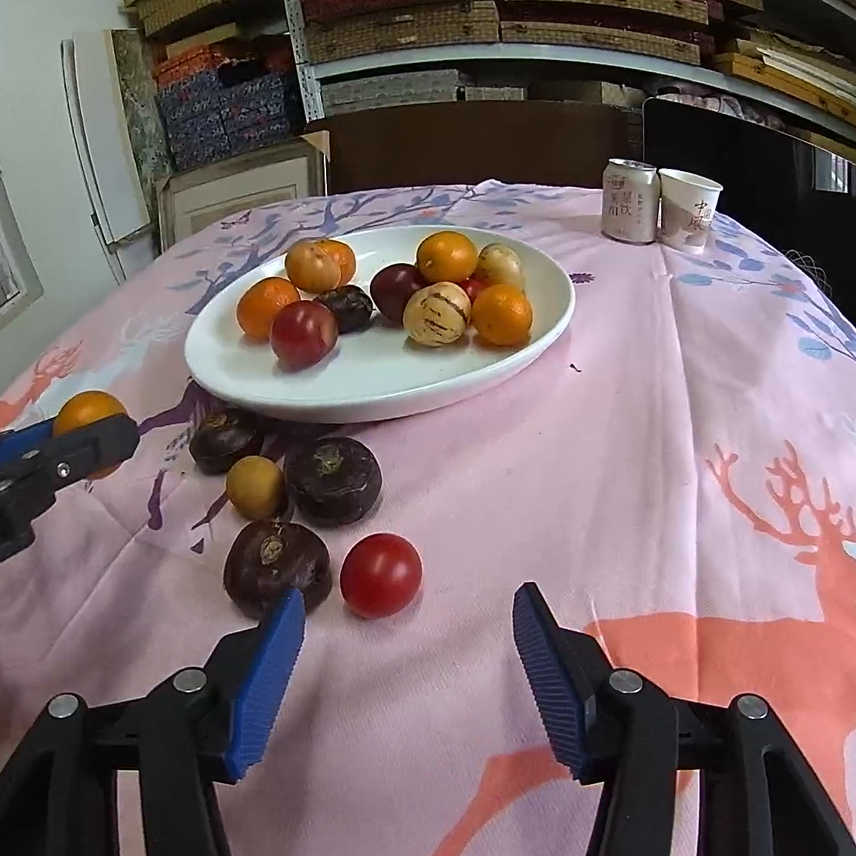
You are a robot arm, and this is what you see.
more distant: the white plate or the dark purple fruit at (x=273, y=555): the white plate
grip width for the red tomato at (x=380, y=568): 30 mm
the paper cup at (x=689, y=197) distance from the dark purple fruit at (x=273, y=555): 489 mm
